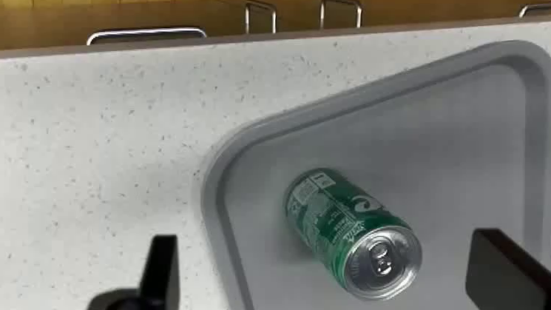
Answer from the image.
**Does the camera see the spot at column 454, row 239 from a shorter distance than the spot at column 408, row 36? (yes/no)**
No.

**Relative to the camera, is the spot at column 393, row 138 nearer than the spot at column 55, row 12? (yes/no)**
Yes.

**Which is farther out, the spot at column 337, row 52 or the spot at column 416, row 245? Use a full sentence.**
Ranking the spot at column 337, row 52 and the spot at column 416, row 245 by depth, the farther comes out as the spot at column 337, row 52.

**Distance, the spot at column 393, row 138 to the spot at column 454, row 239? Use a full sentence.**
distance from the spot at column 393, row 138 to the spot at column 454, row 239 is roughly 126 mm

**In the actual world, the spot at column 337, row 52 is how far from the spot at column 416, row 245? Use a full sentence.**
The spot at column 337, row 52 and the spot at column 416, row 245 sit about 148 mm from each other.

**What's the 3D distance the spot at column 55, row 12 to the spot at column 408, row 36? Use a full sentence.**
The distance from the spot at column 55, row 12 to the spot at column 408, row 36 is 825 mm.

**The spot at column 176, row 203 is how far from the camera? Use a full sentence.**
The distance between the lens and the spot at column 176, row 203 is 393 mm.

